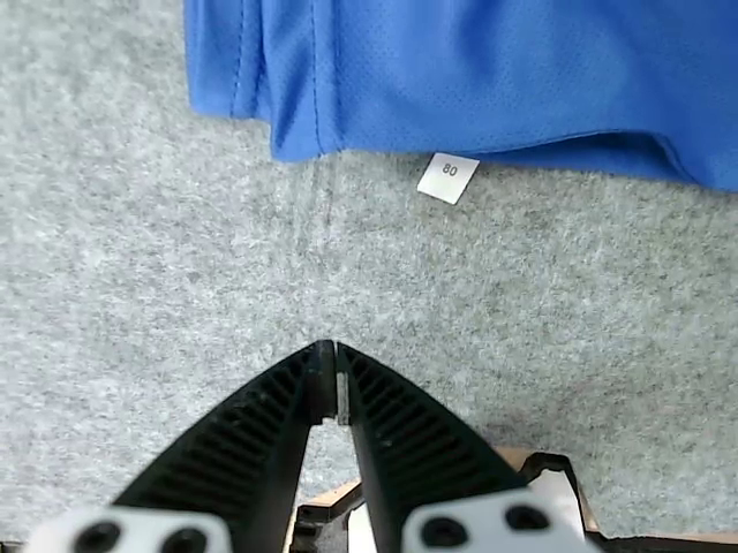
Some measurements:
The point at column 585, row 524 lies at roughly 0.246 metres from the camera.
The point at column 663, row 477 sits 0.233 metres from the camera.
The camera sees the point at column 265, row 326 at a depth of 0.189 metres.
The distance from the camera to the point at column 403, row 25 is 0.131 metres.
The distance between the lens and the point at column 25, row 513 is 0.234 metres.
